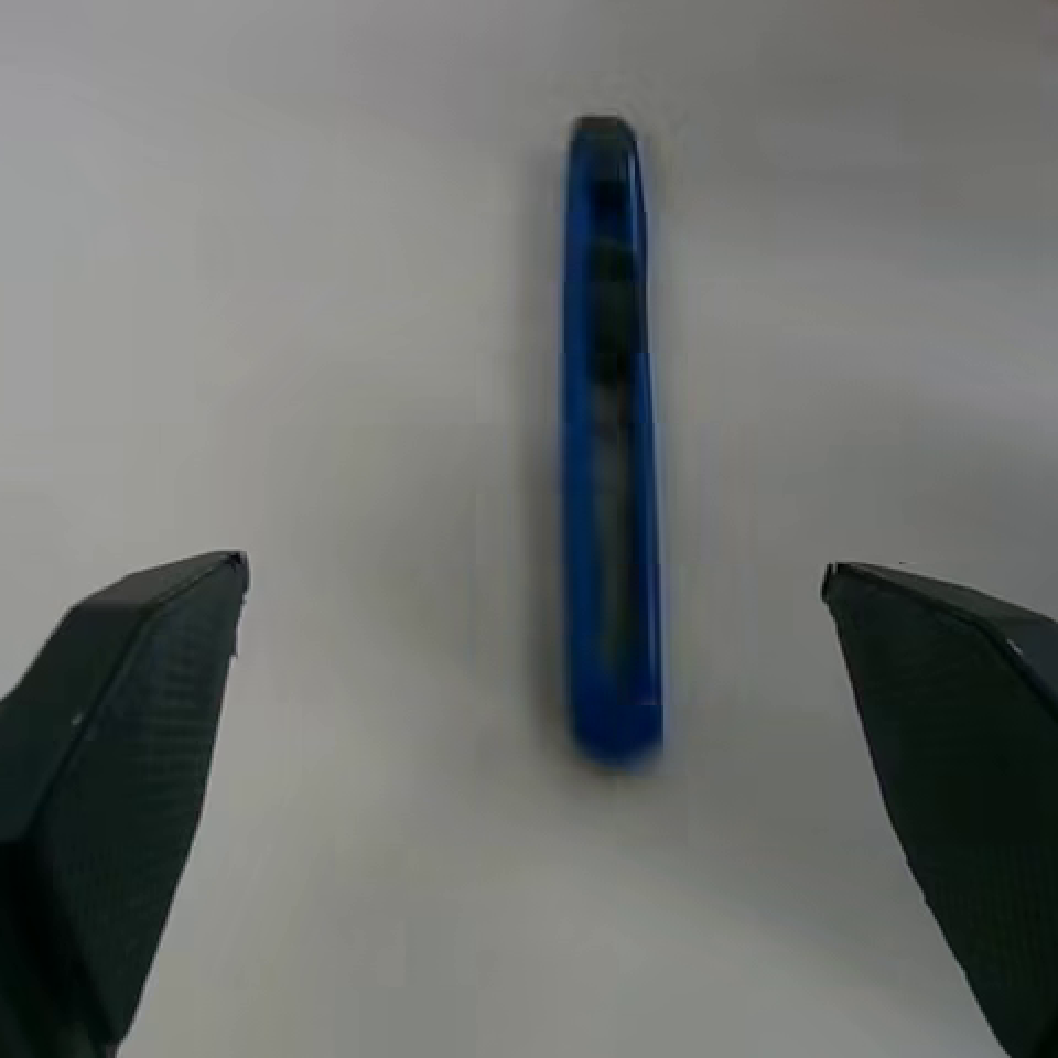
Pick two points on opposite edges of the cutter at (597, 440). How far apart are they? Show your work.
True size ≈ 1.7 cm
Edges: (561, 442), (653, 439)
Size in the image = sqrt((653 - 561)^2 + (442 - 439)^2) = 92 px
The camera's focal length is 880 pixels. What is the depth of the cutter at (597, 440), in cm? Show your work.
Depth = focal length * true size / size in the image = 880 * 1.7 / 92 = 16.3 cm
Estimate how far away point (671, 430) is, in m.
0.164
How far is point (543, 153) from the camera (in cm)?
19.0
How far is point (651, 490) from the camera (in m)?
0.156
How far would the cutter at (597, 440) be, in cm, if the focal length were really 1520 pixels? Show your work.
Depth = focal length * true size / size in the image = 1520 * 1.7 / 92 = 28.1 cm
